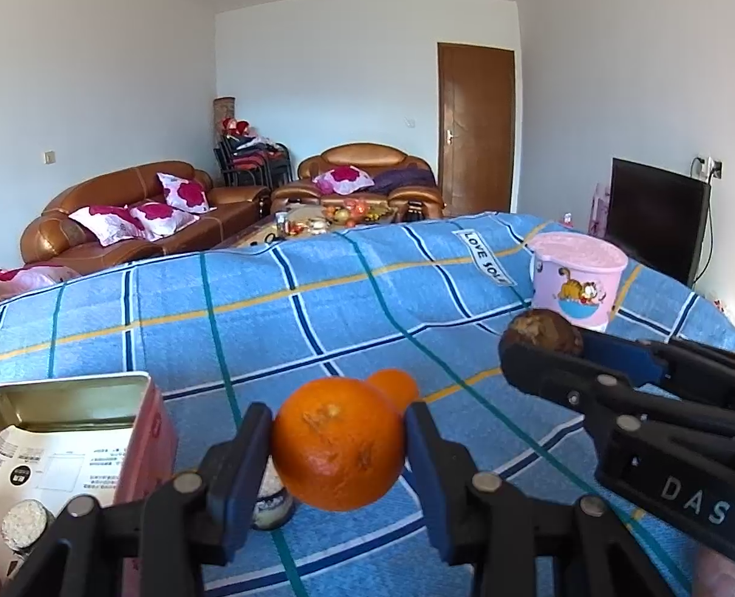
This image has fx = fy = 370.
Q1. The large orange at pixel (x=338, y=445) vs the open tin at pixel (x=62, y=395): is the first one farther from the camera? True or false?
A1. false

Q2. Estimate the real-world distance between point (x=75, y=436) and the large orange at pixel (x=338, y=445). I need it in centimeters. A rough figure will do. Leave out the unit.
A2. 22

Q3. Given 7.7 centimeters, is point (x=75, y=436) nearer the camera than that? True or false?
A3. false

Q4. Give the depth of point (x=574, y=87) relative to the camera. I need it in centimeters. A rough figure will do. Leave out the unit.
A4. 251

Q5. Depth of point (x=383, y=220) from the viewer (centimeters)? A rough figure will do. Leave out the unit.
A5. 208

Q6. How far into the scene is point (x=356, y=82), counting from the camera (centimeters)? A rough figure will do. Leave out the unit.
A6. 362

